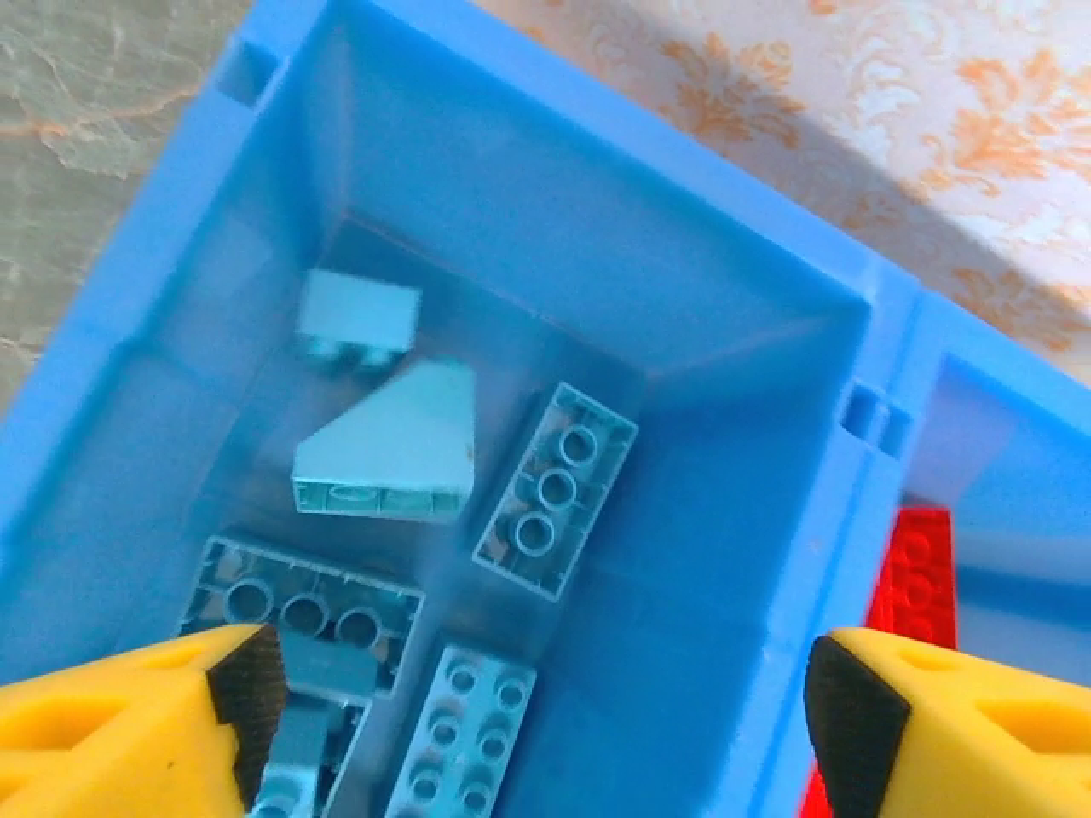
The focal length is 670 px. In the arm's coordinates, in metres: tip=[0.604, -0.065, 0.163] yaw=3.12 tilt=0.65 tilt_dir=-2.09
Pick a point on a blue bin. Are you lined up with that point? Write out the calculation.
Blue bin: at (387, 140)
Spot straight below the gripper: (411, 559)
Offset right in the picture ≈ -0.015 m
Offset up in the picture ≈ 0.110 m
Picture right, in the arm's axes = (cos(yaw), sin(yaw)) = (cos(3.12), sin(3.12)) = (-1.000, 0.022)
Picture up, in the arm's axes = (-sin(yaw), cos(yaw)) = (-0.022, -1.000)
Move = offset right * picture right + offset up * picture up = -0.015 * (-1.000, 0.022) + 0.110 * (-0.022, -1.000) = (0.013, -0.110) m
Goal = tip + move = (0.604, -0.065) + (0.013, -0.110) = (0.617, -0.175) m
Length of the move = sqrt(0.013^2 + (-0.110)^2) = 0.111 m
Lined up (within 0.02 m)? 0.111 >= 0.02, so no
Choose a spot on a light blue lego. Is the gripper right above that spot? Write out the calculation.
Light blue lego: at (582, 442)
Spot straight below the gripper: (411, 559)
Offset right in the picture ≈ 0.056 m
Offset up in the picture ≈ 0.038 m
Picture right, in the arm's axes = (cos(yaw), sin(yaw)) = (cos(3.12), sin(3.12)) = (-1.000, 0.022)
Picture up, in the arm's axes = (-sin(yaw), cos(yaw)) = (-0.022, -1.000)
Move = offset right * picture right + offset up * picture up = 0.056 * (-1.000, 0.022) + 0.038 * (-0.022, -1.000) = (-0.057, -0.037) m
Goal = tip + move = (0.604, -0.065) + (-0.057, -0.037) = (0.547, -0.102) m
Length of the move = sqrt((-0.057)^2 + (-0.037)^2) = 0.068 m
Lined up (within 0.02 m)? 0.068 >= 0.02, so no
